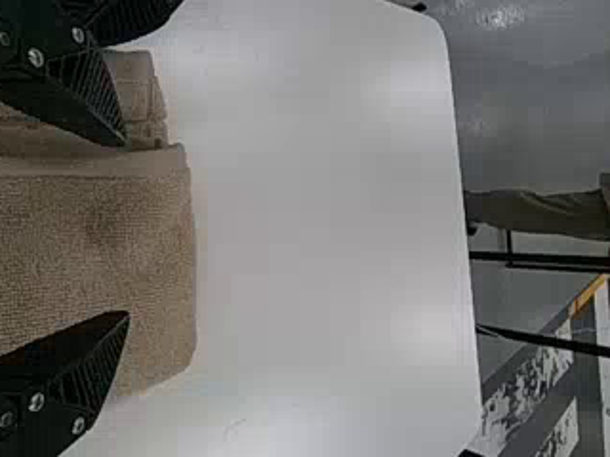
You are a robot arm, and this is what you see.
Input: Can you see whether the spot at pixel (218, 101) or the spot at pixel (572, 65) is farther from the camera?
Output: spot at pixel (572, 65)
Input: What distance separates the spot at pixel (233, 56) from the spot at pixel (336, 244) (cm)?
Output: 19.7
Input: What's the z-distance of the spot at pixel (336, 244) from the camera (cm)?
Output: 41.3
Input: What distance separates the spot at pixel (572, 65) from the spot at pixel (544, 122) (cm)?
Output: 102.5
